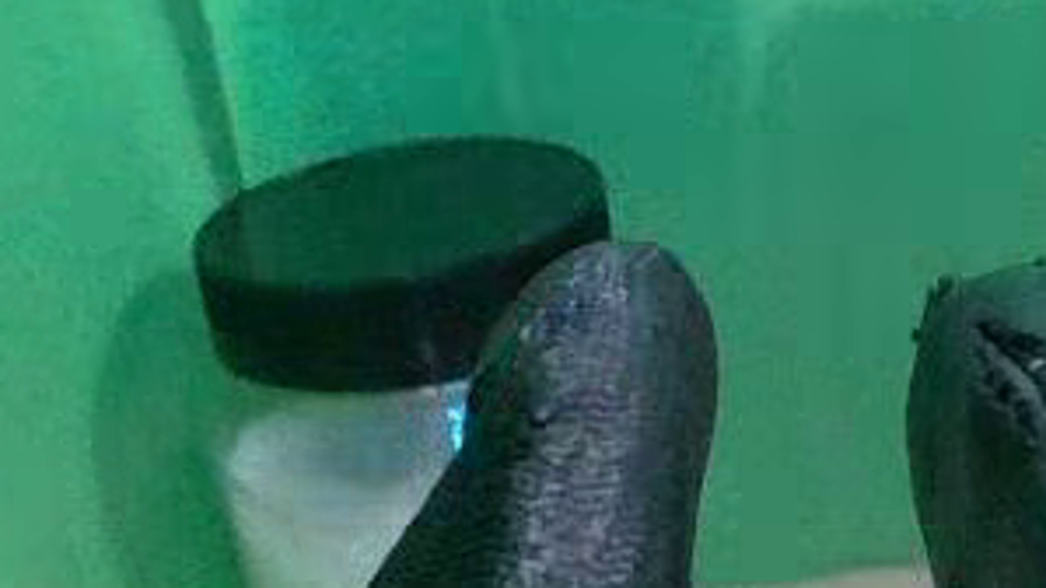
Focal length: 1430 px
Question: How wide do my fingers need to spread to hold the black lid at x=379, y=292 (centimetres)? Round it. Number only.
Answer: 10

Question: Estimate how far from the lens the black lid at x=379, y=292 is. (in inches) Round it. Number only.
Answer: 13

